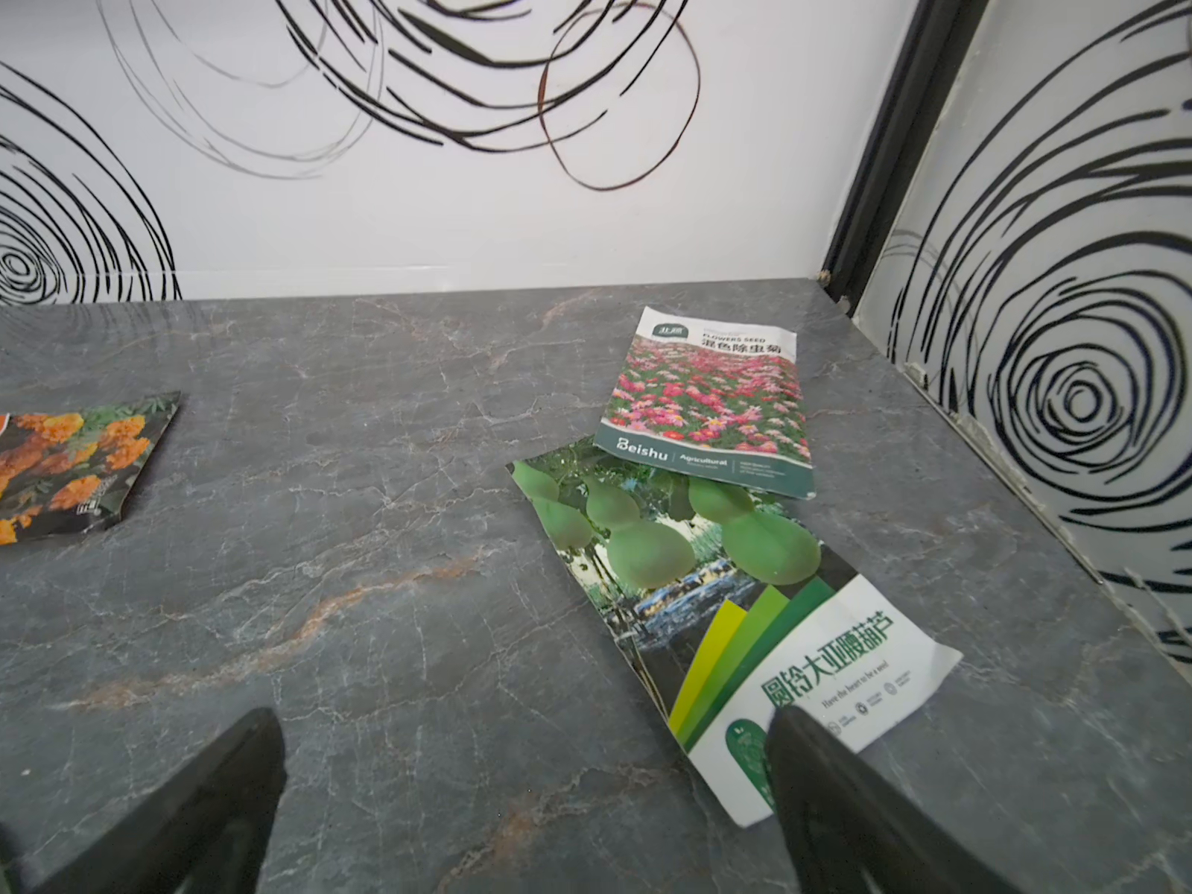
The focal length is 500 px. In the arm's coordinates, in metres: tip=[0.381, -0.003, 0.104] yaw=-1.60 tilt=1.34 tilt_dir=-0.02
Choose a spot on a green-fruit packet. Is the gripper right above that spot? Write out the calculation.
Green-fruit packet: pixel (703, 572)
Where the gripper would land: (543, 871)
Gap right in the image ~ 0.074 m
Gap up in the image ~ 0.098 m
Image right, in the arm's axes = (cos(yaw), sin(yaw)) = (cos(-1.60), sin(-1.60)) = (-0.029, -1.000)
Image up, in the arm's axes = (-sin(yaw), cos(yaw)) = (1.000, -0.029)
Move = gap right * image right + gap up * image up = 0.074 * (-0.029, -1.000) + 0.098 * (1.000, -0.029) = (0.096, -0.077) m
Target = tip + move = (0.381, -0.003) + (0.096, -0.077) = (0.477, -0.080) m
Length of the move = sqrt(0.096**2 + (-0.077)**2) = 0.123 m
Lined up (within 0.02 m)? 0.123 >= 0.02, so no
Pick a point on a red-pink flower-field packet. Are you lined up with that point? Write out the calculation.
Red-pink flower-field packet: pixel (708, 402)
Where the gripper would land: (543, 871)
Gap right in the image ~ 0.105 m
Gap up in the image ~ 0.210 m
Image right, in the arm's axes = (cos(yaw), sin(yaw)) = (cos(-1.60), sin(-1.60)) = (-0.029, -1.000)
Image up, in the arm's axes = (-sin(yaw), cos(yaw)) = (1.000, -0.029)
Move = gap right * image right + gap up * image up = 0.105 * (-0.029, -1.000) + 0.210 * (1.000, -0.029) = (0.207, -0.111) m
Target = tip + move = (0.381, -0.003) + (0.207, -0.111) = (0.588, -0.114) m
Length of the move = sqrt(0.207**2 + (-0.111)**2) = 0.235 m
Lined up (within 0.02 m)? 0.235 >= 0.02, so no
